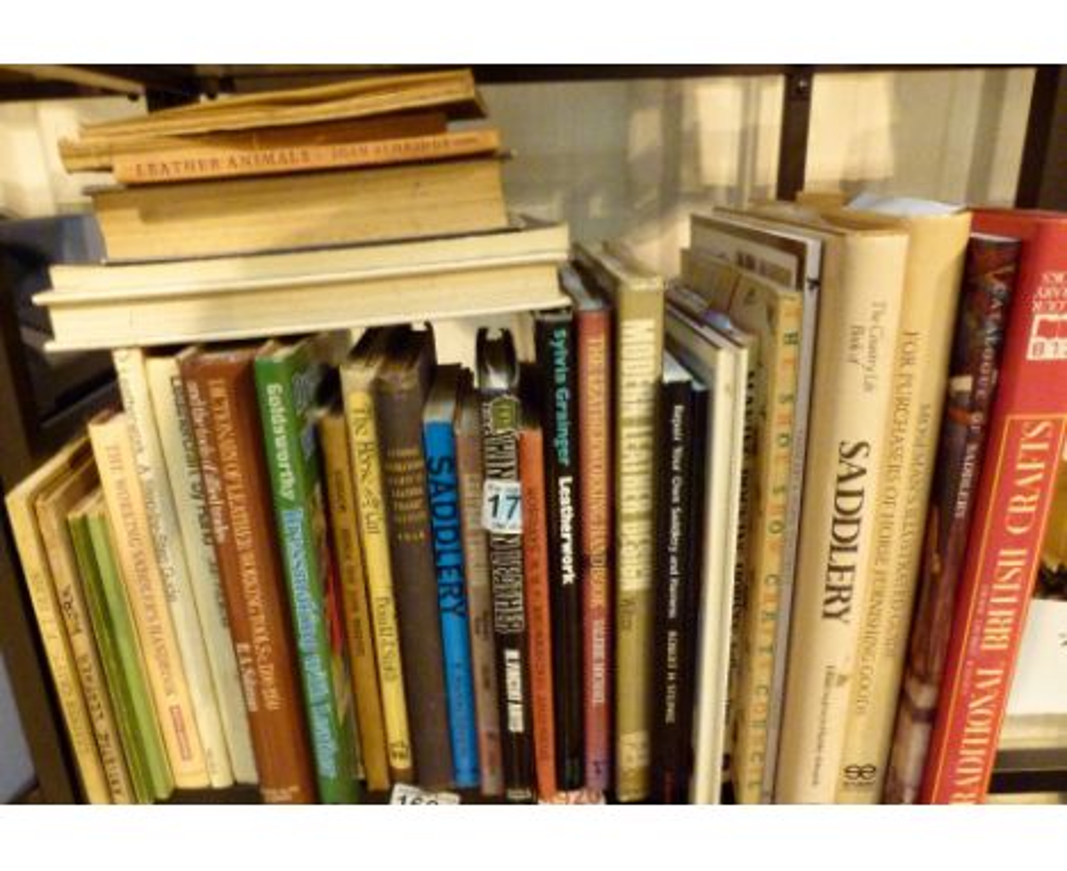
### Distance of the cream colored book at (901, 475) from the lens?
[A] 43.8 centimeters [B] 23.5 centimeters
A

### Tell me the distance between the camera and the red book spine at (593, 536).
[A] 93.0 centimeters [B] 45.1 centimeters
B

### From the camera's point of view, is the brown book at (416, 548) more than 24 centimeters away?
[A] No [B] Yes
B

### Estimate the distance between the camera and the green book spine at (306, 562).
[A] 69.9 centimeters [B] 44.8 centimeters
B

### Identify the one closer to the camera: point (185, 151) or point (208, 726).
[A] point (185, 151) [B] point (208, 726)
A

### The hardcover book at (632, 498) — depth?
[A] 44.7 centimeters [B] 22.3 centimeters
A

### Work out how far the black book spine at (564, 534) is from the camera's viewpoint.
[A] 20.8 centimeters [B] 44.7 centimeters [C] 95.8 centimeters
B

### distance from camera to point (288, 593)?
[A] 21.1 centimeters [B] 9.8 centimeters [C] 4.5 centimeters [D] 45.4 centimeters
D

